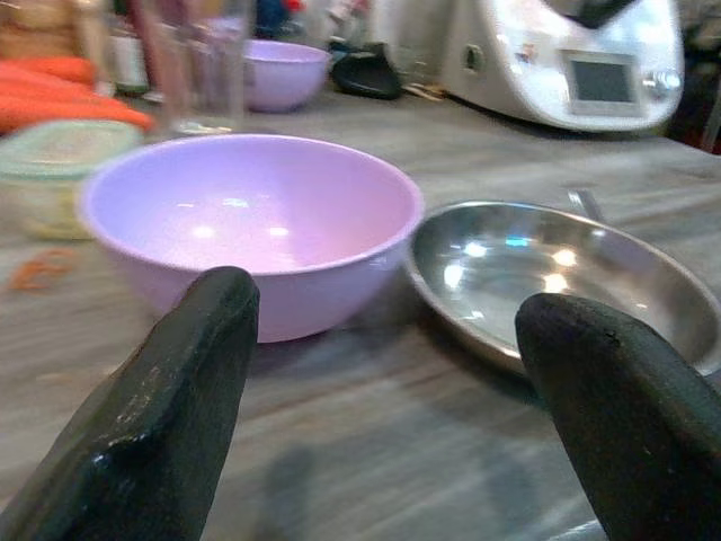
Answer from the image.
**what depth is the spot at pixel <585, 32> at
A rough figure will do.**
about 22 in

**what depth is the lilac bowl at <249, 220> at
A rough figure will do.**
about 10 in

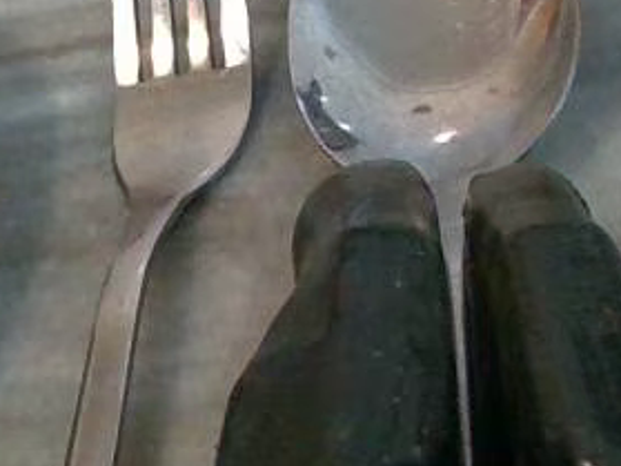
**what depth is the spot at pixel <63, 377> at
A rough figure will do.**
about 4 in

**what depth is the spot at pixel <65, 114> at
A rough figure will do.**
about 5 in

